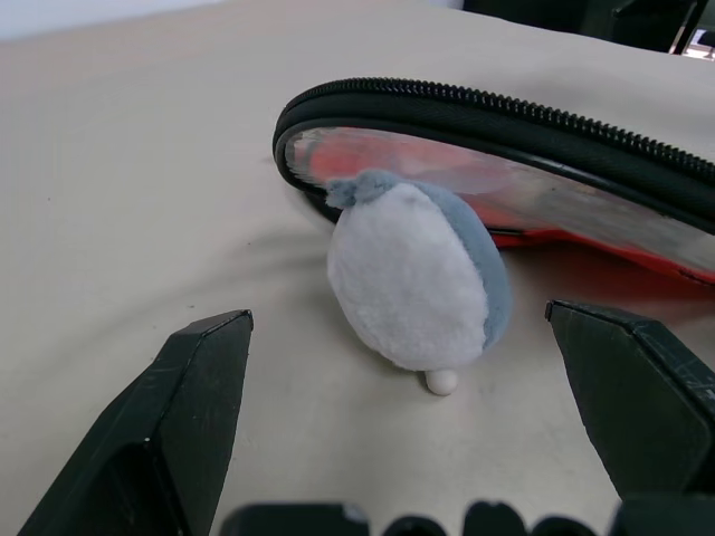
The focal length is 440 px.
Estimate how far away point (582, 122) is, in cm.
11.4
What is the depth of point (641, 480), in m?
0.07
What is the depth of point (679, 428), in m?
0.06
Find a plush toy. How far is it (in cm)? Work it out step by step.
Position in the image: (419, 274)
Endpoints: (328, 194), (494, 344)
Apparent size = sqrt((494 - 328)^2 + (344 - 194)^2) = 224 px
Real size ≈ 7.8 cm
Depth = focal length * real size / apparent size = 440 * 7.8 / 224 = 15.3 cm
